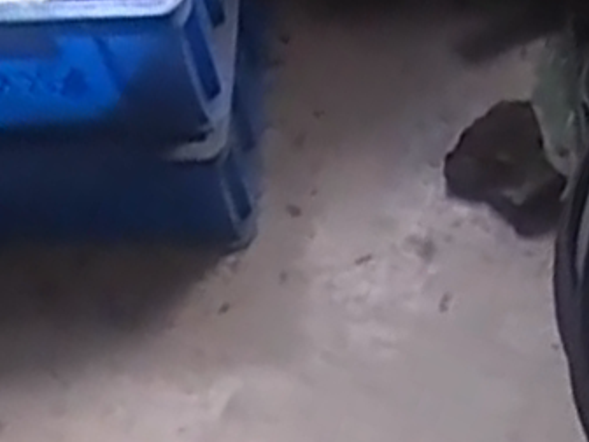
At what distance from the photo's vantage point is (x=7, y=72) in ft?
2.953

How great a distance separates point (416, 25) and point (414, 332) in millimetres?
312

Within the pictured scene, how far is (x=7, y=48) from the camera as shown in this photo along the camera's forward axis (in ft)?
2.880

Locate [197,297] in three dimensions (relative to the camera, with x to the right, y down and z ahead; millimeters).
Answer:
(-78, 64, 1026)

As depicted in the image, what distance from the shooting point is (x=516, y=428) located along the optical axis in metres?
0.926

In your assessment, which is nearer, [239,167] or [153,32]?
[153,32]

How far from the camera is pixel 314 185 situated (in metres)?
1.080

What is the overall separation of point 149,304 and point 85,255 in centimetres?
6.4

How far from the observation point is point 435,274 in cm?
100.1

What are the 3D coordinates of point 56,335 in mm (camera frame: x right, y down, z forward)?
(-192, 96, 1039)

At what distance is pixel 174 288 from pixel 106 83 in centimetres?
20.3

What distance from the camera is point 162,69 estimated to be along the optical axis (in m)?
0.892

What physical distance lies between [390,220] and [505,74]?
0.601 ft

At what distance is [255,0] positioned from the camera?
3.732 ft

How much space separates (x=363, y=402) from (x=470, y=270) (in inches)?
5.61

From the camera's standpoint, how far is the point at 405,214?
3.410 ft

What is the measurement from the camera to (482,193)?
1.032 m

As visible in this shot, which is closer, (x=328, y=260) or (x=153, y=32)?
(x=153, y=32)

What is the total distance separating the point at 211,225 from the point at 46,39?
0.217 metres

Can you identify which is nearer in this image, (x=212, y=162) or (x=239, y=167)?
(x=212, y=162)

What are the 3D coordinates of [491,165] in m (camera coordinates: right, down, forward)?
(0.168, -0.048, 1.028)
